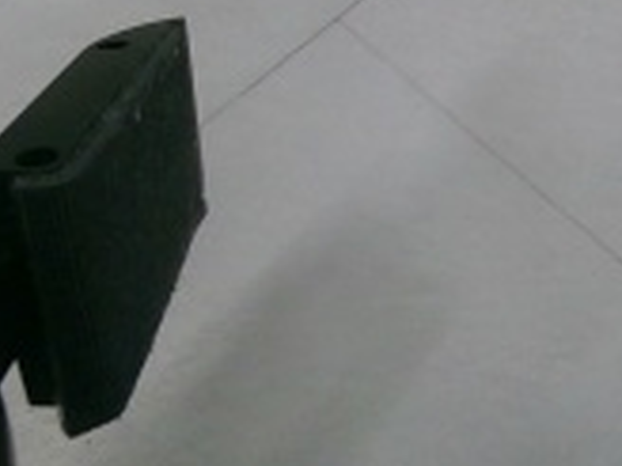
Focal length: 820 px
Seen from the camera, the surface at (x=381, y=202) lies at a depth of 5.5 in.
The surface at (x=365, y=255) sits 5.4 in from the camera.
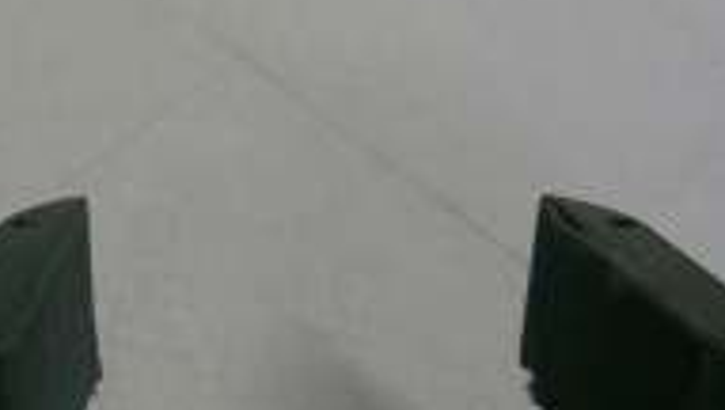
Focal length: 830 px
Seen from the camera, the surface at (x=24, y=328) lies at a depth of 2.7 in.
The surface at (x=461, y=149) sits 6.6 in from the camera.
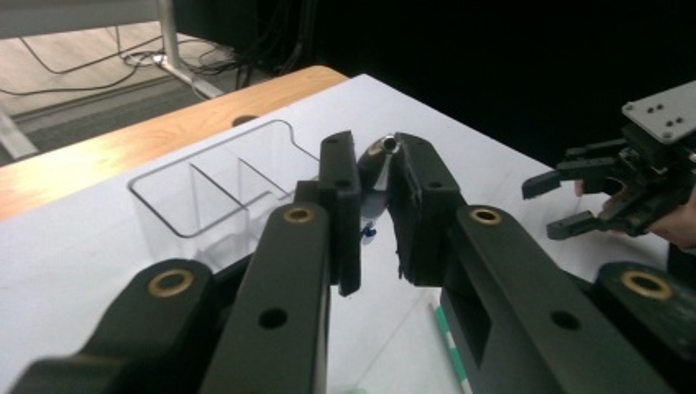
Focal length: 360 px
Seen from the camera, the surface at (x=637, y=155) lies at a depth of 13.3 in.
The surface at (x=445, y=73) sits 41.9 in from the camera.
